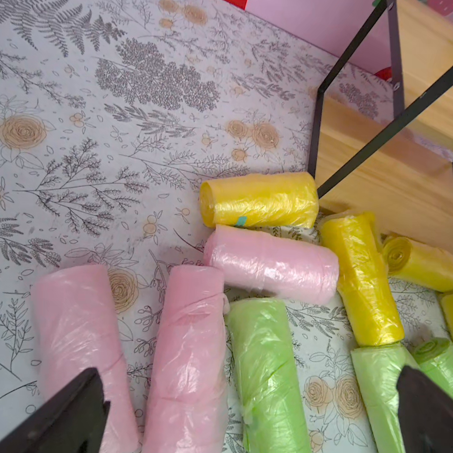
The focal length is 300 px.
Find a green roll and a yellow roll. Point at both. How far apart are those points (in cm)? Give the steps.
Green roll: pixel (265, 370), depth ≈ 25.6 cm
Yellow roll: pixel (253, 200), depth ≈ 32.0 cm
Difference across the image ≈ 13.5 cm
Depth difference = 32.0 - 25.6 = 6.4 cm
Straight-line distance = √(difference across the image² + depth difference²) = √(13.5² + 6.4²) = 14.9 cm
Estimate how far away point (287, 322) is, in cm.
28.5
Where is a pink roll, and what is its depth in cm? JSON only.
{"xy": [71, 296], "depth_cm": 22.6}
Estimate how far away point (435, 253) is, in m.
0.383
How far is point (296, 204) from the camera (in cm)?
33.9
